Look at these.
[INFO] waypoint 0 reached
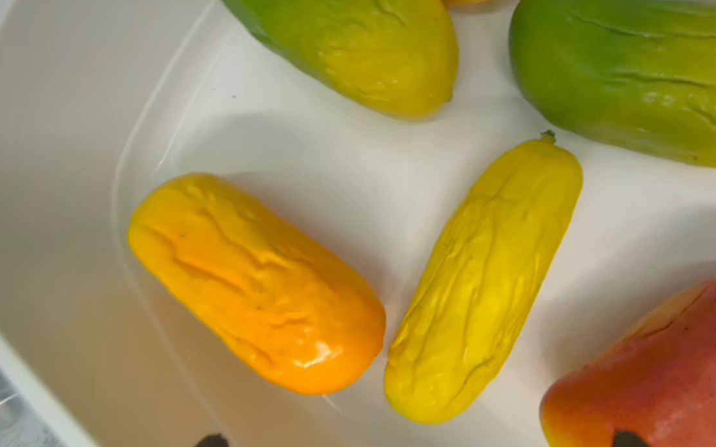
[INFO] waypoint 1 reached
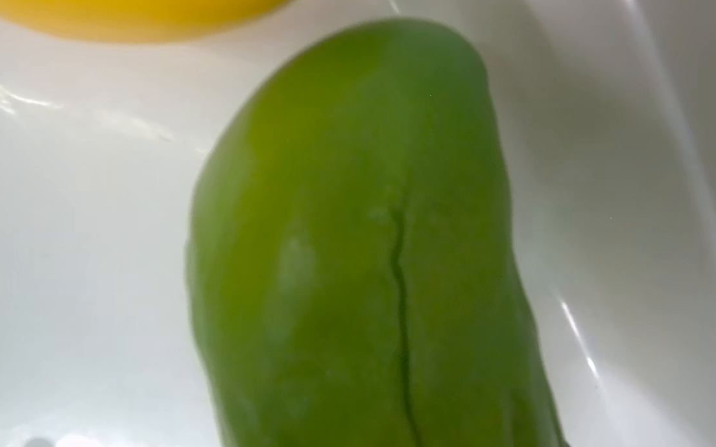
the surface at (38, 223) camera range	9 centimeters.
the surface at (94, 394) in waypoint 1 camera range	10 centimeters.
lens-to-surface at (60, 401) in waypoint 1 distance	10 centimeters.
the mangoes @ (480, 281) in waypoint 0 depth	16 centimeters.
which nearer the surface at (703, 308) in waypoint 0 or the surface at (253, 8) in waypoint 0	The surface at (703, 308) in waypoint 0.
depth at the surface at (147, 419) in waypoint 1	10 centimeters.
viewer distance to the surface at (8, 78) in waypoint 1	8 centimeters.
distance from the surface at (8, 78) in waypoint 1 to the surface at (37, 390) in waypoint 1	6 centimeters.
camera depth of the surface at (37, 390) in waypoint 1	10 centimeters.
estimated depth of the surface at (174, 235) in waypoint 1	9 centimeters.
